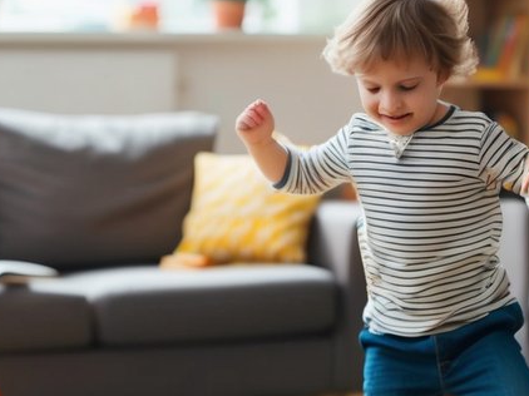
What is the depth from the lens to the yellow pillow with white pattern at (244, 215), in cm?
474.2
